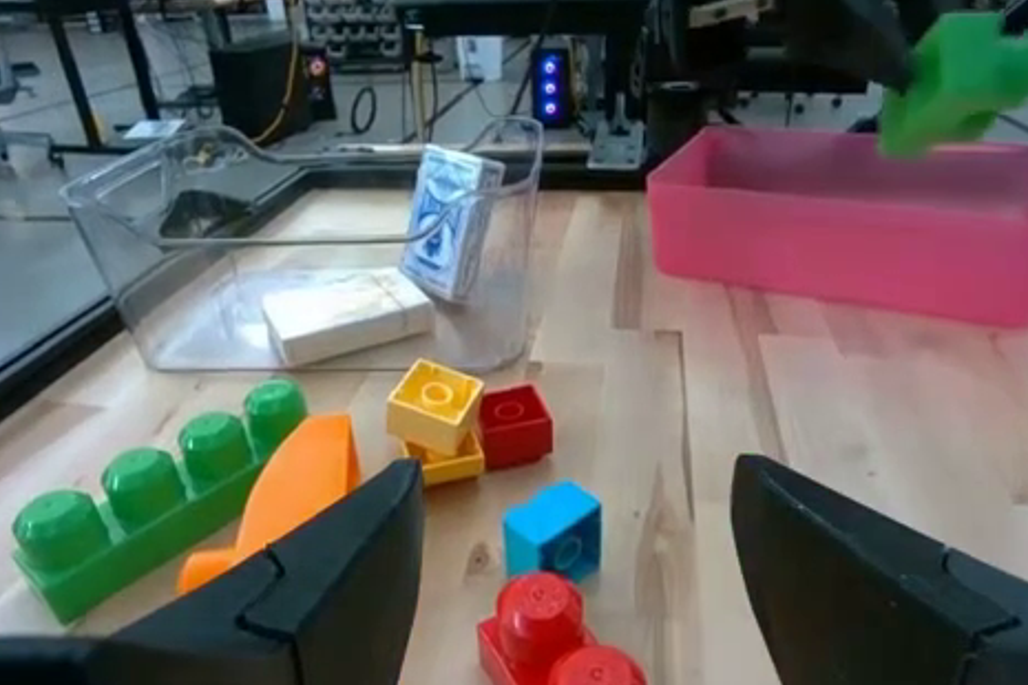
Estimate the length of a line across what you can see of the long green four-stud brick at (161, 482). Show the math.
Actual span ≈ 4.2 cm
Opposite edges: (142, 452), (198, 539)
Span in the image = √((198 - 142)² + (539 - 452)²) = 103 px
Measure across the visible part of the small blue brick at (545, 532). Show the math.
Actual span ≈ 3.7 cm
Opposite edges: (502, 532), (602, 532)
Span in the image = 602 - 502 = 100 px
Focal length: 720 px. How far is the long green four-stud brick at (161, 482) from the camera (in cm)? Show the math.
Depth = focal length × actual span / span in the image = 720 × 4.2 / 103 = 29.4 cm
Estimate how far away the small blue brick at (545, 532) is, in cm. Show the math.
Depth = focal length × actual span / span in the image = 720 × 3.7 / 100 = 26.6 cm
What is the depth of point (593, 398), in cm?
37.4
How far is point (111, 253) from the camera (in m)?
0.37
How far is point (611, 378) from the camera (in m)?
0.39
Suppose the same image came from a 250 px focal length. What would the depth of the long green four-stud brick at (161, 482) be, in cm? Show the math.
Depth = focal length × actual span / span in the image = 250 × 4.2 / 103 = 10.2 cm
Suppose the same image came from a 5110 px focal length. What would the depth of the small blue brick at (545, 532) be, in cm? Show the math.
Depth = focal length × actual span / span in the image = 5110 × 3.7 / 100 = 189.1 cm
